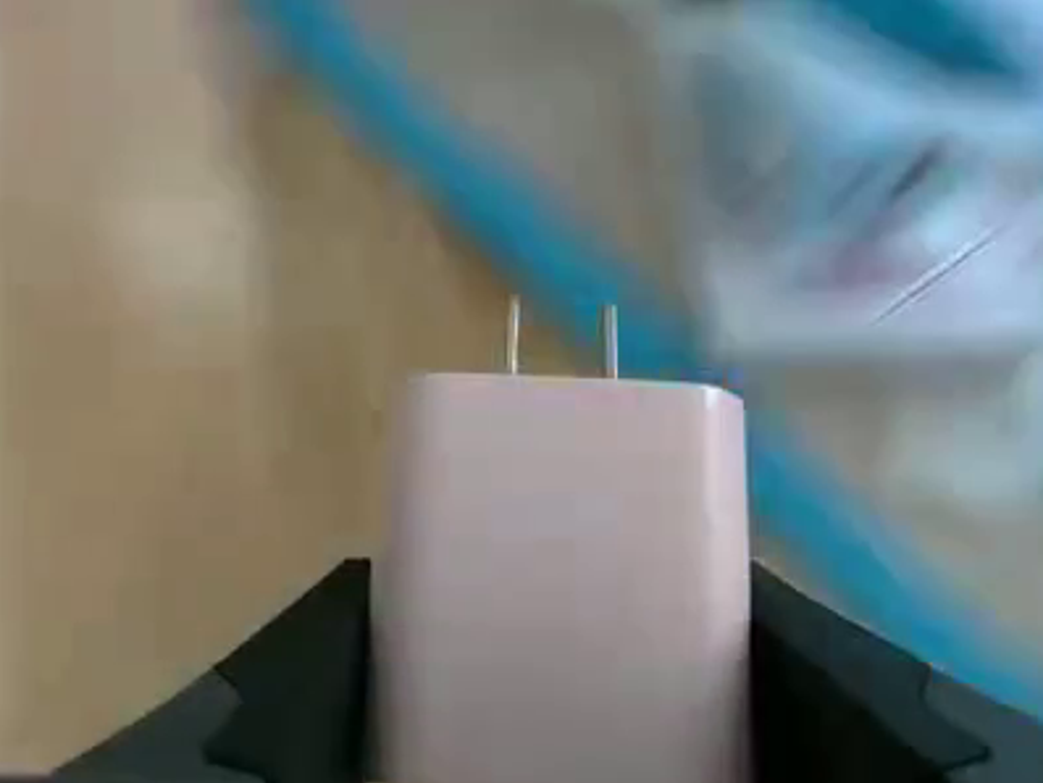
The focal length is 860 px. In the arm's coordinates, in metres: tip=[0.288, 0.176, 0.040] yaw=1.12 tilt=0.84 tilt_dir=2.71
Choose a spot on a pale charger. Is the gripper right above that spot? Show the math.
Pale charger: pixel (563, 581)
Where the gripper would land: (570, 610)
Error right in the image ~ -0.002 m
Error up in the image ~ -0.004 m
Image right, in the arm's axes = (cos(yaw), sin(yaw)) = (cos(1.12), sin(1.12)) = (0.436, 0.900)
Image up, in the arm's axes = (-sin(yaw), cos(yaw)) = (-0.900, 0.436)
Move = error right * image right + error up * image up = -0.002 * (0.436, 0.900) + (-0.004) * (-0.900, 0.436) = (0.003, -0.004) m
New position = tip + move = (0.288, 0.176) + (0.003, -0.004) = (0.291, 0.172) m
Distance to move = sqrt(0.003**2 + (-0.004)**2) = 0.005 m
Lined up (within 0.02 m)? 0.005 < 0.02, so yes
